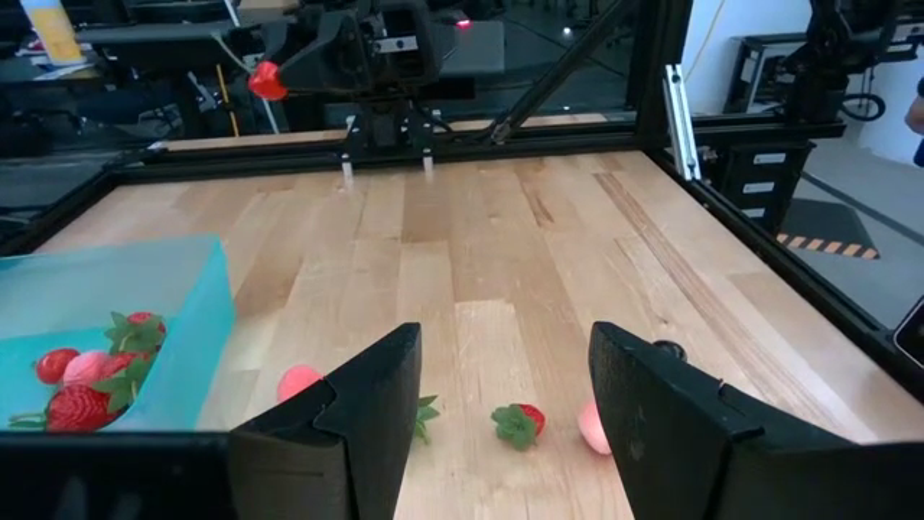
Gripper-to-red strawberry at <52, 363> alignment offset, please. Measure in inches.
11.5 inches to the left / 4.5 inches down
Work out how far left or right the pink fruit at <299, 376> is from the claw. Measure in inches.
4.5 inches to the left
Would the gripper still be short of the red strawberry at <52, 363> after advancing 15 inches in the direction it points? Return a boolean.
False
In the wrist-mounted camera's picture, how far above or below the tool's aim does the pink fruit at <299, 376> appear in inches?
4.3 inches down
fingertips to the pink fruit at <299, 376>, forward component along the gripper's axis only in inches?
6.0 inches
